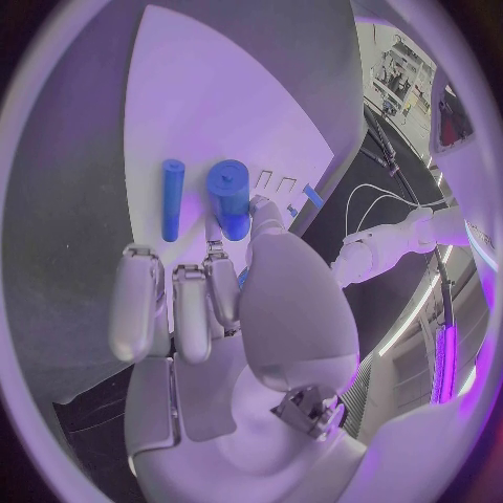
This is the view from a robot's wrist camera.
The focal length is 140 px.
Query: Longest side of the thin blue peg — how long? Answer in a sentence.
Result: The physical length of the thin blue peg comes to roughly 4.9 cm.
Query: Distance of the board from the lens? Answer in a sentence.
Result: From where the picture was taken, the board is about 6.5 cm away.
